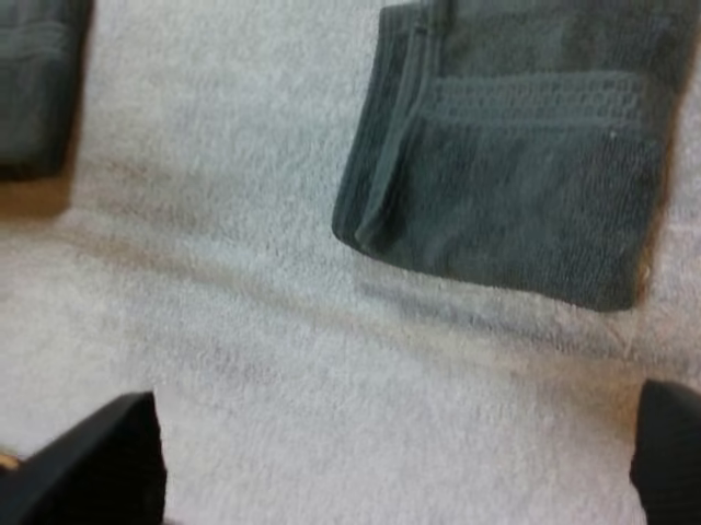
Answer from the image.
From the lens, the surface at <644, 19> is about 0.305m away.
Measured from the camera, the closer of the surface at <416, 508> and the surface at <237, 276> is the surface at <416, 508>.
The surface at <104, 100> has a depth from the camera of 0.483m.
Measured point to point, the surface at <257, 149> and the surface at <237, 276> are 0.080m apart.
